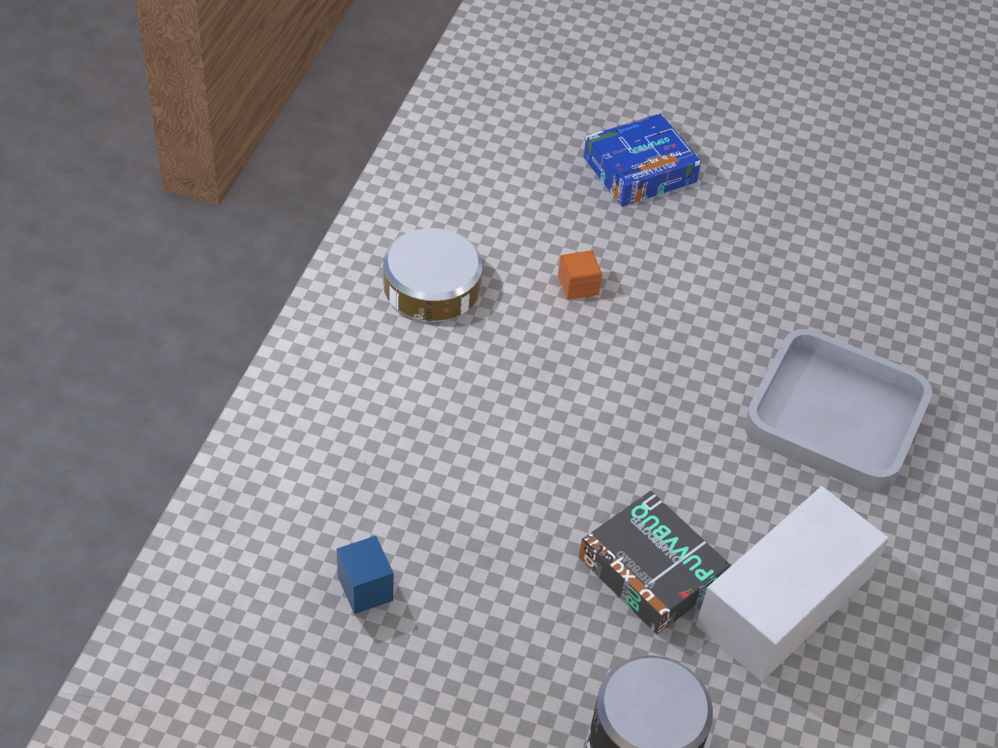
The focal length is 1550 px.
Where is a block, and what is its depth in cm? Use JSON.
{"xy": [365, 574], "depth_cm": 111.7}
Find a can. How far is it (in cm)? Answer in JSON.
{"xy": [432, 274], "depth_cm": 131.3}
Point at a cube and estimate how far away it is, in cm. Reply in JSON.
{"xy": [580, 274], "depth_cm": 133.1}
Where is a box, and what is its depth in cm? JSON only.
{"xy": [653, 561], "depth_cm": 115.2}
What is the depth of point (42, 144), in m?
2.490
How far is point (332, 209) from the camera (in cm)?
243.5
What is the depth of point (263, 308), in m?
2.294
